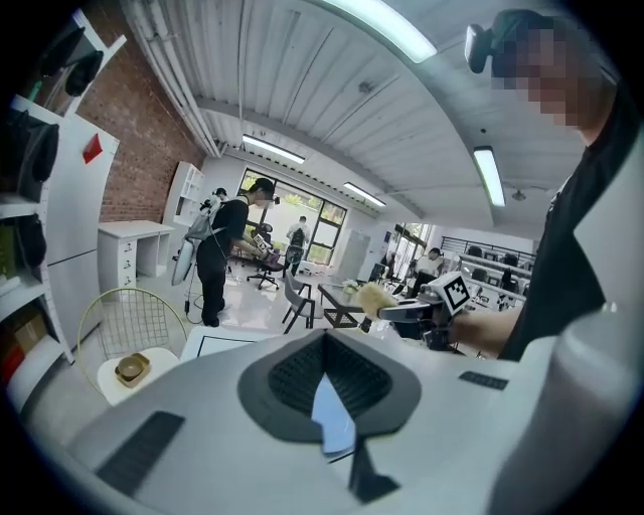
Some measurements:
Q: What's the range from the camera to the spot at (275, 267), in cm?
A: 275.8
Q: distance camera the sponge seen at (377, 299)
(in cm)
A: 29.6
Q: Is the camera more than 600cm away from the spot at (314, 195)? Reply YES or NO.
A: NO
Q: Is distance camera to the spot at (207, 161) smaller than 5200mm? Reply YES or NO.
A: YES
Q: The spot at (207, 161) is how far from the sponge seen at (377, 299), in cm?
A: 467.5
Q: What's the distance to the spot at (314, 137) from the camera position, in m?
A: 2.208
